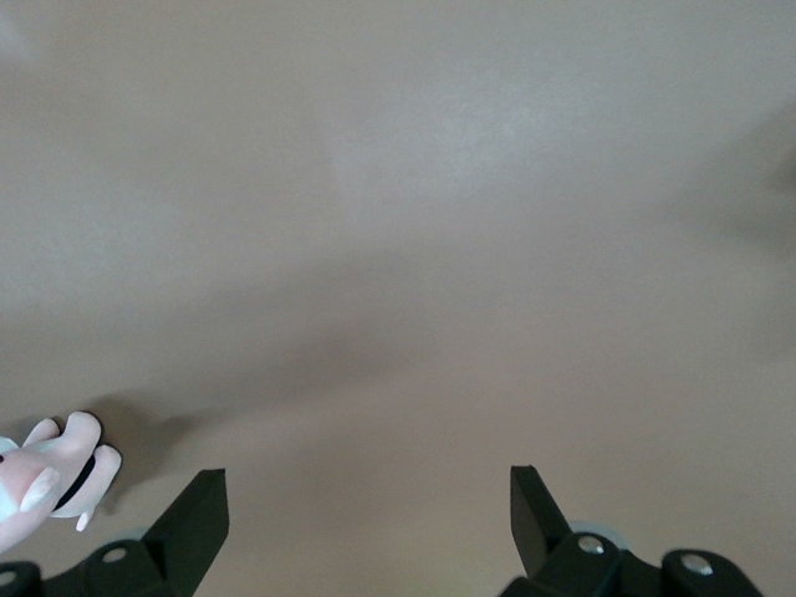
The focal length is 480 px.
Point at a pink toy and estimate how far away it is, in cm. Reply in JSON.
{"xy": [47, 478], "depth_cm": 47.4}
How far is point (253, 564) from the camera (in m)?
0.639
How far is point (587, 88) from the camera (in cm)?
51.3
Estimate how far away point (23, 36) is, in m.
0.508
